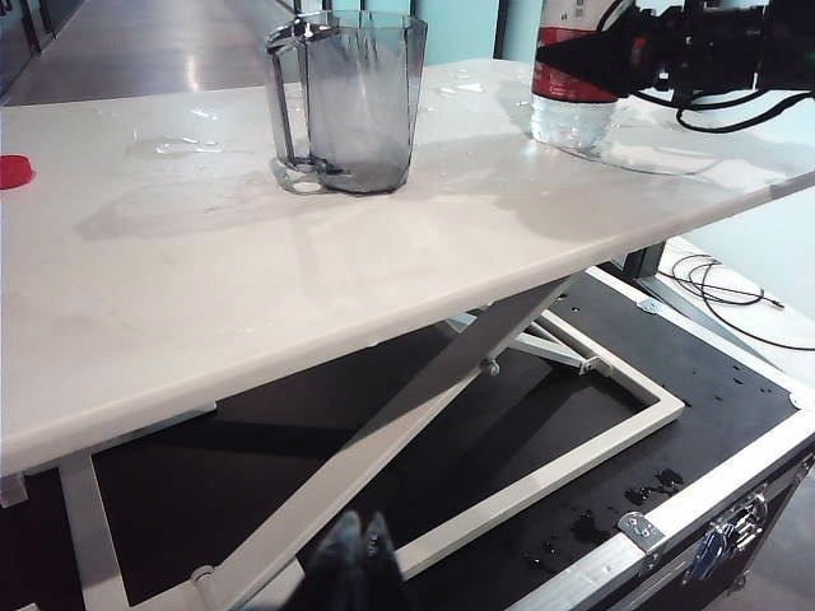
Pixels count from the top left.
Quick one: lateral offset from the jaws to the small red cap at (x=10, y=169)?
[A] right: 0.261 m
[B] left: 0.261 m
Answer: B
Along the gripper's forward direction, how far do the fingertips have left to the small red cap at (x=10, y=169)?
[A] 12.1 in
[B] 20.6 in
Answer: A
